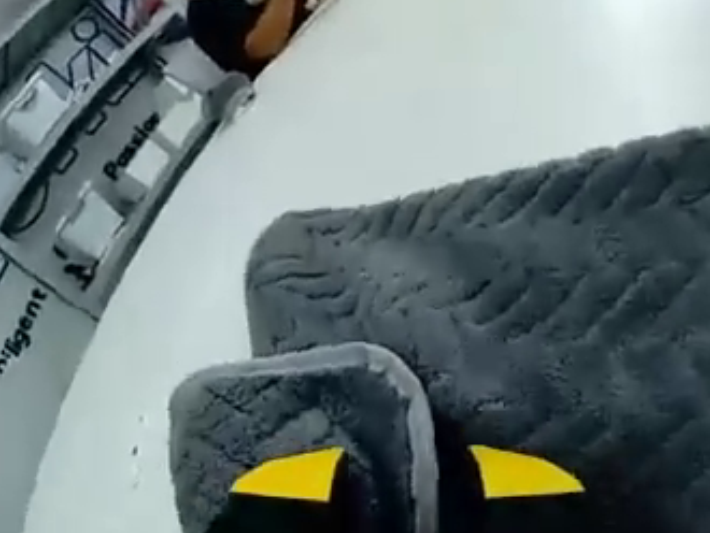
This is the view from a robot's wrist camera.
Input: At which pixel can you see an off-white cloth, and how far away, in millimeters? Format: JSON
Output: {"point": null, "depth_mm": null}
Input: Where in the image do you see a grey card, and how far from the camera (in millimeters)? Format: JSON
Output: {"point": null, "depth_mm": null}
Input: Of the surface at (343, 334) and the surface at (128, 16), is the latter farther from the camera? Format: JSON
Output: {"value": true}
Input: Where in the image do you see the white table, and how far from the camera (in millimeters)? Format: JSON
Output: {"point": [609, 1], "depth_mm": 235}
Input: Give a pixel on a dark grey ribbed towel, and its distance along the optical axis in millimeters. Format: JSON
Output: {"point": [672, 304], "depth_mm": 103}
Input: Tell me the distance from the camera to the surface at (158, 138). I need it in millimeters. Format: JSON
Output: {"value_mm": 2328}
